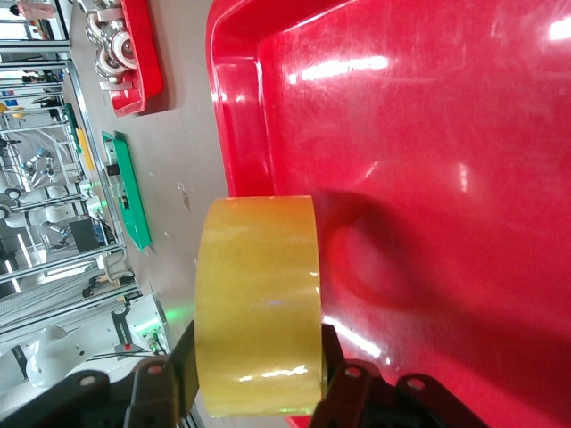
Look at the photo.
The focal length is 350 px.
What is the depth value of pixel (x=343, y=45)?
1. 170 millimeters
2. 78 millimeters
1
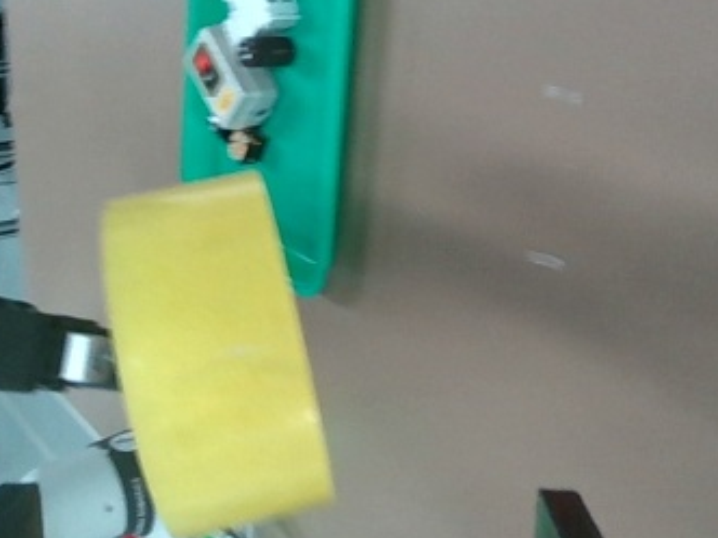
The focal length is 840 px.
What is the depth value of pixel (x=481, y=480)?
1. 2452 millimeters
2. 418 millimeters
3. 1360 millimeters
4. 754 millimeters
4
